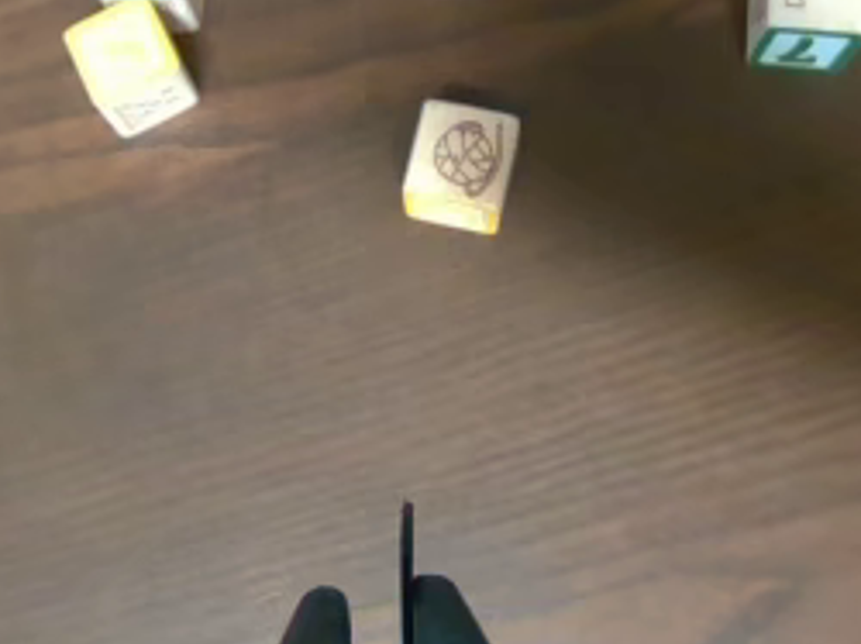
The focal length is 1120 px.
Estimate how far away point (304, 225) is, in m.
0.370
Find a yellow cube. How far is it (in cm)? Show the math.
Pixel: (125, 53)
Edges: (102, 11), (158, 122)
Apparent span = √((158 − 102)² + (122 − 11)²) = 124 px
Real span ≈ 3.9 cm
Depth = focal length × real span ÷ apparent span = 1120 × 3.9 ÷ 124 = 35.2 cm
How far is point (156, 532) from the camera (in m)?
0.351
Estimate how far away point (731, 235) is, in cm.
35.8
